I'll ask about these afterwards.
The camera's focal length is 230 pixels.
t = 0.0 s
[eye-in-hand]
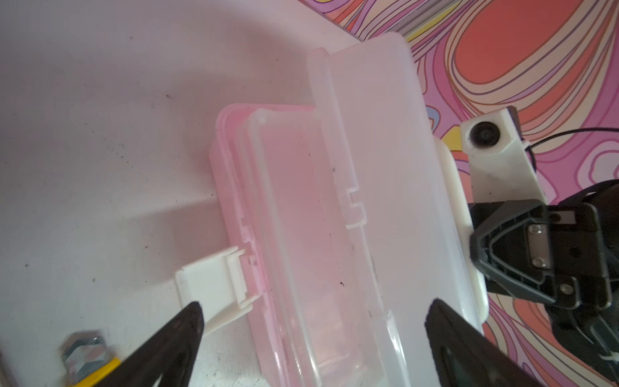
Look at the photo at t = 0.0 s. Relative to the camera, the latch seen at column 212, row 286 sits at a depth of 16.0 cm.
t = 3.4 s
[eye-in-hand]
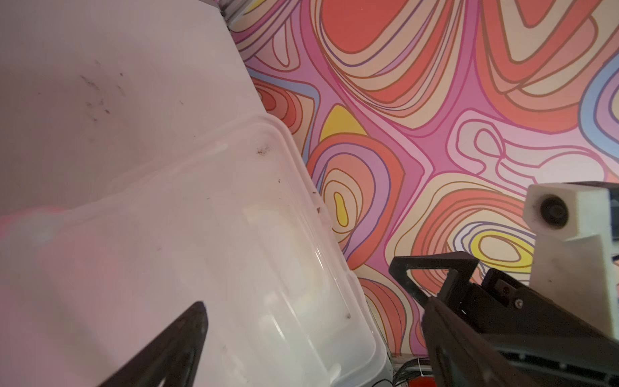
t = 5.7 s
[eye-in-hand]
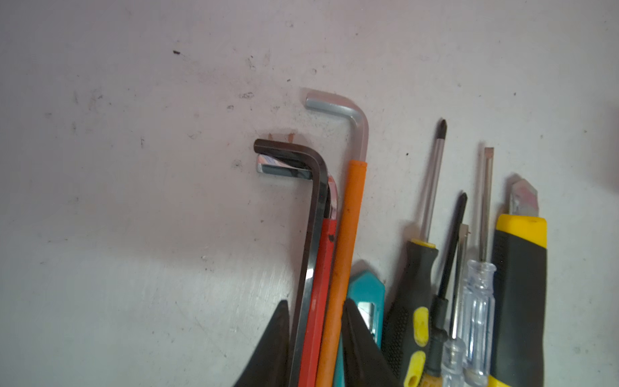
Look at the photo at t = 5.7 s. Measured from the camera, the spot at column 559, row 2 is 14.9 cm away.
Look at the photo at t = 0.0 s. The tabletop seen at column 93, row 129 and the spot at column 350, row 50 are 20.7 cm apart.
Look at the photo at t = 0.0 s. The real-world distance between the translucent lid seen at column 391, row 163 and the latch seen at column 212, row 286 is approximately 14.1 cm.
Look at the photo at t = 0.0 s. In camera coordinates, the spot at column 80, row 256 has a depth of 16.6 cm.
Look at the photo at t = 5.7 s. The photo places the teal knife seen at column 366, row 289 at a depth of 14.0 cm.
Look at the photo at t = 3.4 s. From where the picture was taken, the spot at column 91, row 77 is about 24.7 cm away.
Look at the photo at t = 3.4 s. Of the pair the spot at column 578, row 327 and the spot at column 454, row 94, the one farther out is the spot at column 454, row 94.
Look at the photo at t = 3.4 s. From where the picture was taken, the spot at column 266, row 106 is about 58.2 cm away.
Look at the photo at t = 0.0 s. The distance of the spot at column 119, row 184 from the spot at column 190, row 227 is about 6.5 cm.
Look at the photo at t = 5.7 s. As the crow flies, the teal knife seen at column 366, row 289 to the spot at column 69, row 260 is 17.1 cm.
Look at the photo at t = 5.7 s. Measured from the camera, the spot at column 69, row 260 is 13.0 cm away.
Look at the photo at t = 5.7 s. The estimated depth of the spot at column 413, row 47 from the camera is 14.1 cm.
